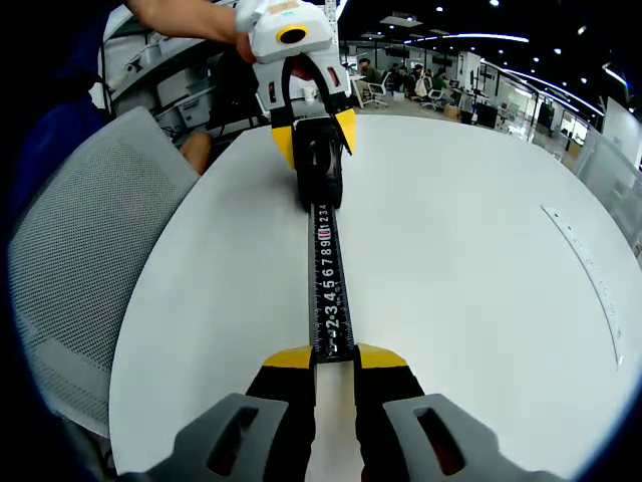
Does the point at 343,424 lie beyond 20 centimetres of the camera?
no

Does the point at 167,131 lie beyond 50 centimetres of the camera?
yes

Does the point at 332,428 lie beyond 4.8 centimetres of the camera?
yes

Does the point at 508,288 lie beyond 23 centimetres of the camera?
no

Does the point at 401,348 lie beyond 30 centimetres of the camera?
no

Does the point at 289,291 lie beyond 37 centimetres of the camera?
no

